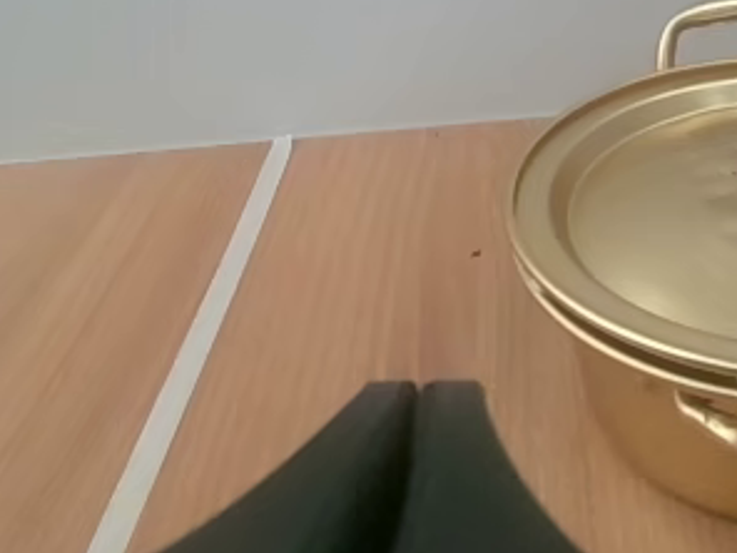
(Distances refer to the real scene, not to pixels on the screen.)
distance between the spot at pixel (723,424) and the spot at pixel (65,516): 8.1 inches.
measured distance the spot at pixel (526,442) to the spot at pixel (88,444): 5.9 inches.
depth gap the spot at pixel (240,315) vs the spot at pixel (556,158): 3.6 inches.
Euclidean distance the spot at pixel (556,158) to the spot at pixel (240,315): 6.0 inches.
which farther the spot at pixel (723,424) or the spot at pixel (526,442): The spot at pixel (526,442).
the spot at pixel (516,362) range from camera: 13.3 inches.
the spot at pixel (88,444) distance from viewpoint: 13.8 inches.
